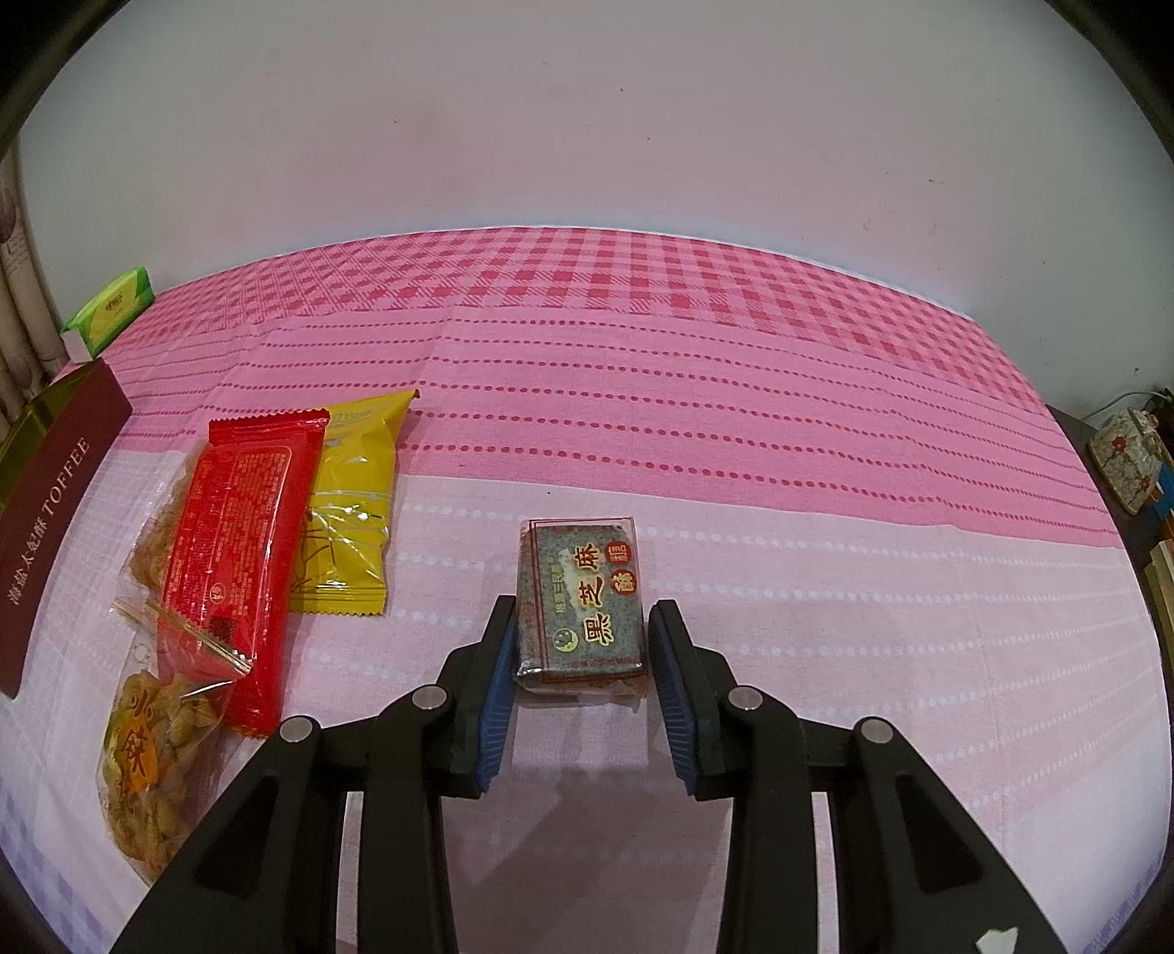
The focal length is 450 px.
[request] If a cursor moved straight across the picture from left to right, would it pass the small grey-green sesame cake packet near 580,614 before the red pack?
(A) yes (B) no
[reply] (B) no
[request] Sweeping a vertical line from the image's left edge toward its right, would it reach the small grey-green sesame cake packet near 580,614 before the red pack?
(A) no (B) yes
[reply] (A) no
